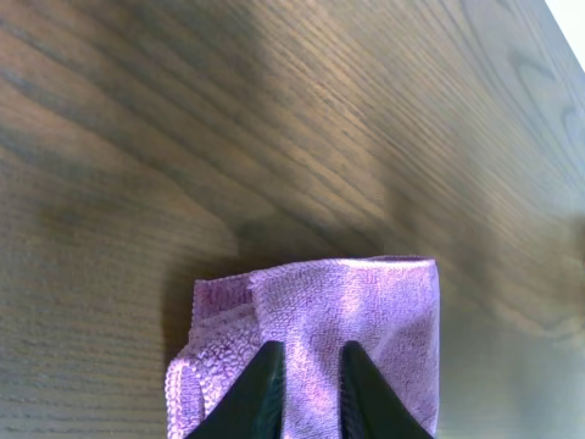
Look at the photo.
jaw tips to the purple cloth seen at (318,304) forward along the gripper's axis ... 2 in
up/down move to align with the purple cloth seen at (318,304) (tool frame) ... 1 in down
